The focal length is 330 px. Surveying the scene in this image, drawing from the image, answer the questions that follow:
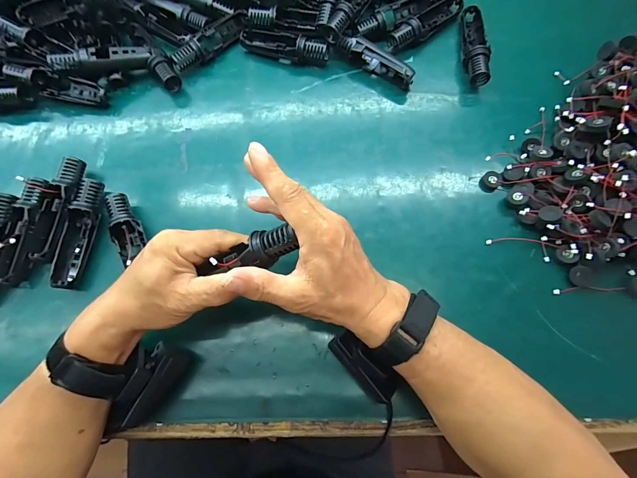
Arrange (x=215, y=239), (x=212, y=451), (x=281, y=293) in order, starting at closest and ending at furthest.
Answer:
1. (x=281, y=293)
2. (x=215, y=239)
3. (x=212, y=451)

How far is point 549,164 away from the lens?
0.361 meters

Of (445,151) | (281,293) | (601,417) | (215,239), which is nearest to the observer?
(281,293)

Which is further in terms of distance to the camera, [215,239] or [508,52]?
[508,52]

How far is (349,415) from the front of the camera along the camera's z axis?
316 millimetres

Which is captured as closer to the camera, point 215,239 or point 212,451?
point 215,239

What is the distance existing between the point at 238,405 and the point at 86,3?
1.709 ft

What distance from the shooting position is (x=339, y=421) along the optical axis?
31.4cm

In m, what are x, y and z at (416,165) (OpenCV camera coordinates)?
(0.118, -0.088, 0.393)

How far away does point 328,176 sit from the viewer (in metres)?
0.394

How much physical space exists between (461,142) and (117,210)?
0.407m

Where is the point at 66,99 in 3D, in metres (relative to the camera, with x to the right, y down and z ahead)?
(-0.341, -0.188, 0.441)

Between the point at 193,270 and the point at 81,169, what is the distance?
0.765ft

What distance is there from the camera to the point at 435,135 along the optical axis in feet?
1.323

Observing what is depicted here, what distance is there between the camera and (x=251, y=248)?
25.7 cm

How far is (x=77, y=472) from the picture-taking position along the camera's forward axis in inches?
10.80

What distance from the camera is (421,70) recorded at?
439 mm

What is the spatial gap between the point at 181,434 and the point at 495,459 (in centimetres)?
27.3

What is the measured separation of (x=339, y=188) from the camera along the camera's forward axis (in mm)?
386

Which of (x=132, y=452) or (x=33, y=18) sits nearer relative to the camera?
(x=33, y=18)

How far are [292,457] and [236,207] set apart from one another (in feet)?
1.246

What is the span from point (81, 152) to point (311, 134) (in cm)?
28.8

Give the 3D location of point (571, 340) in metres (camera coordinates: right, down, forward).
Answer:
(0.254, 0.102, 0.327)
